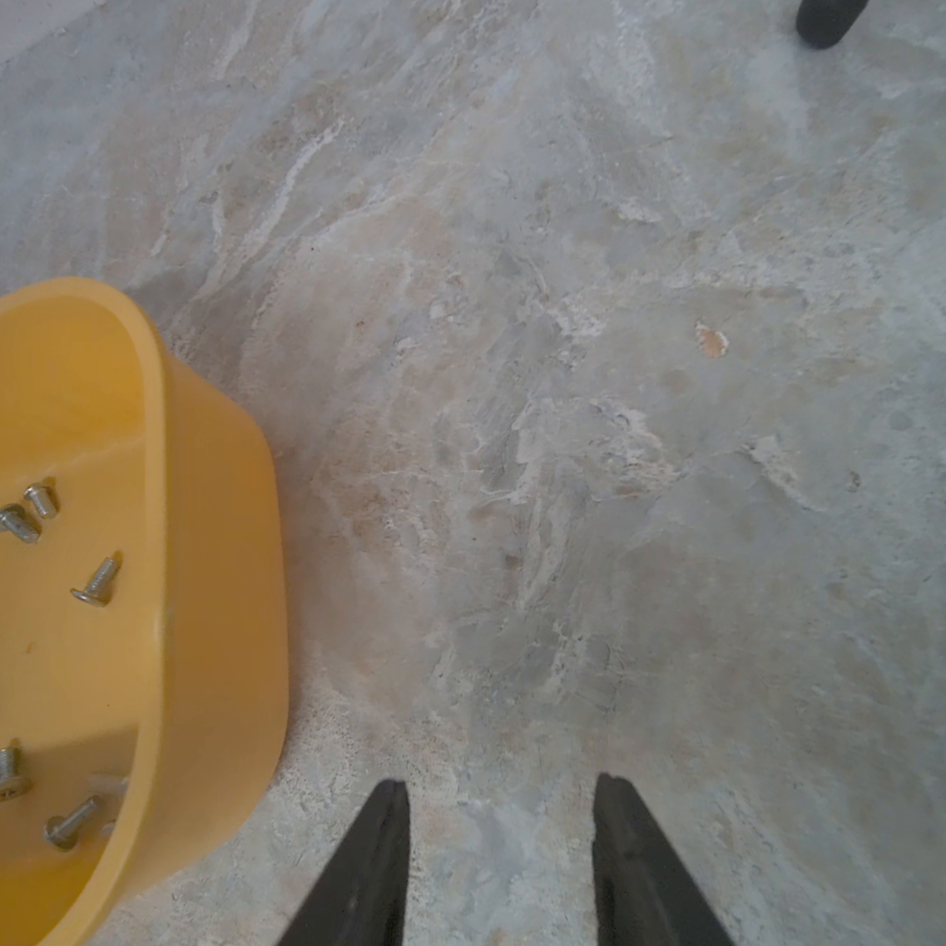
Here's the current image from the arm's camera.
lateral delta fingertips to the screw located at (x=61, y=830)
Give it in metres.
Left 0.146 m

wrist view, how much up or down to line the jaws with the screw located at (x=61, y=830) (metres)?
Down 0.090 m

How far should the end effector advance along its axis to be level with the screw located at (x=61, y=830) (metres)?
0.054 m

